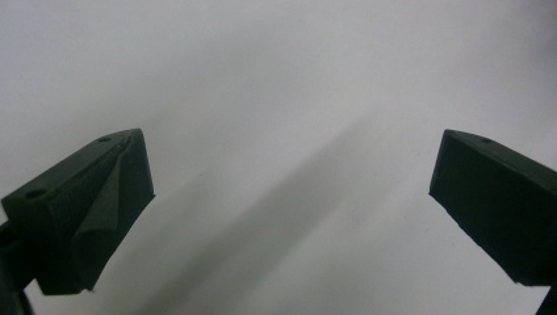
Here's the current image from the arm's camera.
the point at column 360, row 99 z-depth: 147 millimetres
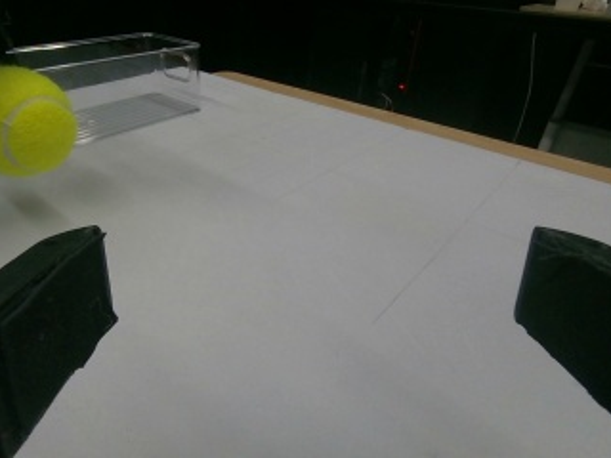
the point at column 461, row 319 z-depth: 223 millimetres
